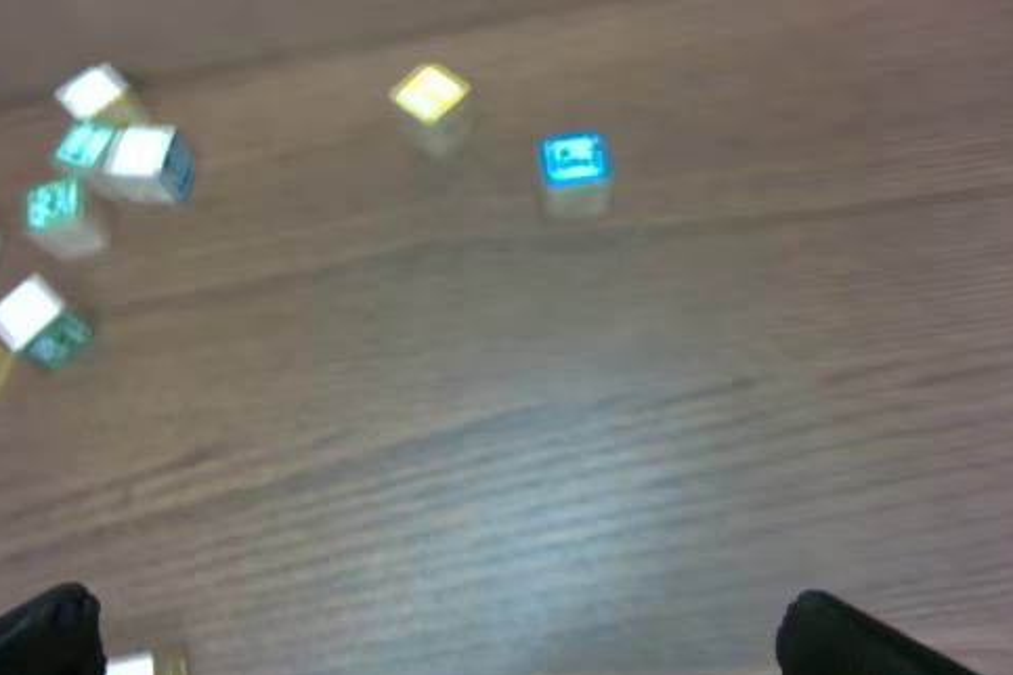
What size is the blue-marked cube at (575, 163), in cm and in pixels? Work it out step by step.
True size ≈ 4.1 cm
Edge pixels: (575, 135), (575, 216)
Size in pixels = 216 − 135 = 81 px
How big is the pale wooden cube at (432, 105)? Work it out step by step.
True size ≈ 4.5 cm
Edge pixels: (406, 79), (465, 138)
Size in pixels = √((465 − 406)² + (138 − 79)²) = 83 px
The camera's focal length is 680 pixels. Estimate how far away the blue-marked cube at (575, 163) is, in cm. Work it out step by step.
Depth = focal length × true size ÷ size in pixels = 680 × 4.1 ÷ 81 = 34.4 cm
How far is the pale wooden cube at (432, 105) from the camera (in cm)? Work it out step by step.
Depth = focal length × true size ÷ size in pixels = 680 × 4.5 ÷ 83 = 36.9 cm
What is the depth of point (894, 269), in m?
0.331
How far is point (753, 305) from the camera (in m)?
0.333
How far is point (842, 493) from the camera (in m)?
0.296
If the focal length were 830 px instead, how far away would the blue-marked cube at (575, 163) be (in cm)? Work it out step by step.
Depth = focal length × true size ÷ size in pixels = 830 × 4.1 ÷ 81 = 42.0 cm
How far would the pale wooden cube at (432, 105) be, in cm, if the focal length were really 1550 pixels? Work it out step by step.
Depth = focal length × true size ÷ size in pixels = 1550 × 4.5 ÷ 83 = 84.0 cm
